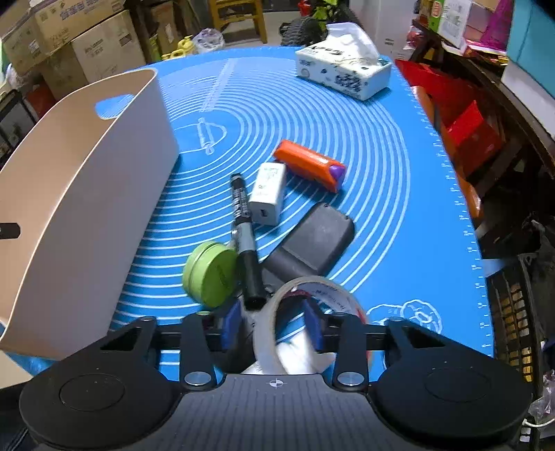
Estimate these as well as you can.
Along the viewing direction, how far away is pixel (412, 360)? Measure in cm. Tell me briefly.
Answer:
Approximately 5.9 centimeters.
What is the distance between the camera and pixel (328, 39)? Measure in cm. Answer in a sentence.
Answer:
I'd say 33.3 centimeters.
camera to pixel (171, 274) distance pls
Measure in cm. Tell me briefly.
Answer:
22.1 centimeters or so.
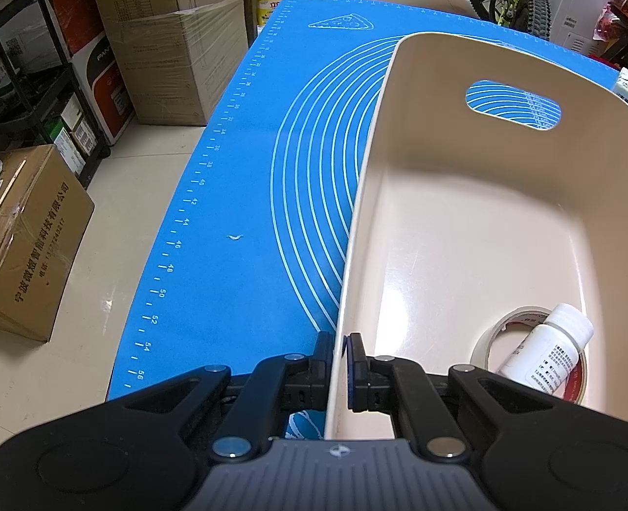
Along the viewing direction, how far away is pixel (98, 194)? Measure in cm. Tell me briefly.
Answer:
Approximately 86.3 centimeters.
What is the distance between the camera and pixel (340, 489)? Measure in cm. Answer in a sentence.
Answer:
I'd say 4.9 centimeters.
camera to pixel (177, 250) distance pls
Measure in cm. Tell me briefly.
Answer:
25.5 centimeters or so.
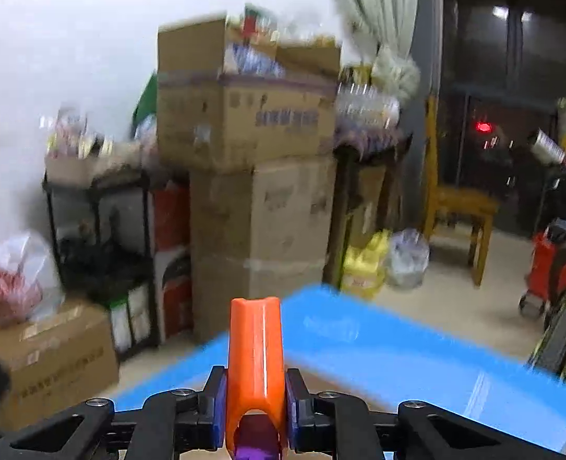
Along the viewing direction, how far away is pixel (358, 198)? Measure in cm. Tell me briefly.
Answer:
Approximately 151.4 centimeters.
What is the distance between the camera and pixel (264, 161)? Measure in cm. Answer in a sentence.
Answer:
I'd say 98.4 centimeters.
camera to pixel (218, 238) distance pls
Measure in cm. Tell me briefly.
Answer:
107.5 centimeters or so.
